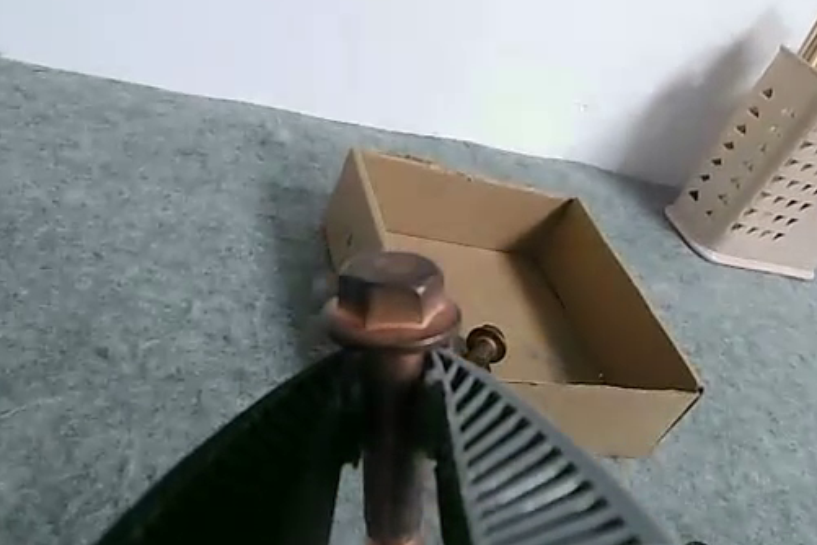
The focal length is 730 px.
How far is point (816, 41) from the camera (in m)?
0.534
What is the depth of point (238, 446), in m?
0.103
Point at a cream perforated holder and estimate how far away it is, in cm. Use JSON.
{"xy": [806, 155], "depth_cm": 52.9}
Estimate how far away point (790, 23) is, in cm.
59.2
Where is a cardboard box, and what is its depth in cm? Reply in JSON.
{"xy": [524, 256], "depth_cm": 47.7}
